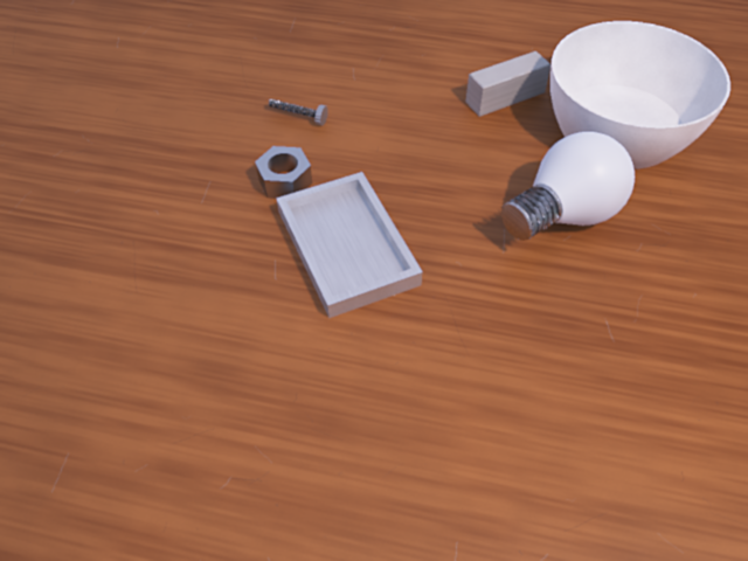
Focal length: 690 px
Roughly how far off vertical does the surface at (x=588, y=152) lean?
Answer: 74°
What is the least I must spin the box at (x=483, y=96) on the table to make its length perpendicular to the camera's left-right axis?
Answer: 63°
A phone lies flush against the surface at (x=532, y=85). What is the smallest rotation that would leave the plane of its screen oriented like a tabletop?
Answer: 90°
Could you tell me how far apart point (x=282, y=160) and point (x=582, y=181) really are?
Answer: 7.7 inches
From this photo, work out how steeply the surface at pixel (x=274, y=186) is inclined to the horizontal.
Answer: 88°
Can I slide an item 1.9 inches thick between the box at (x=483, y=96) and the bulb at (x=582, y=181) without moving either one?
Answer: yes
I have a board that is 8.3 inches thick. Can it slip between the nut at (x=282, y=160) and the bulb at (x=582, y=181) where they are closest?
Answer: no
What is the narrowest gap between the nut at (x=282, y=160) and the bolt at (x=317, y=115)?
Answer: 1.5 inches
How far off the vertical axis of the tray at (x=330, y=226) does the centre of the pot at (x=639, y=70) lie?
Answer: 8.7 inches
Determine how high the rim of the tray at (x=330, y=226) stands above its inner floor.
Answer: 0.3 inches
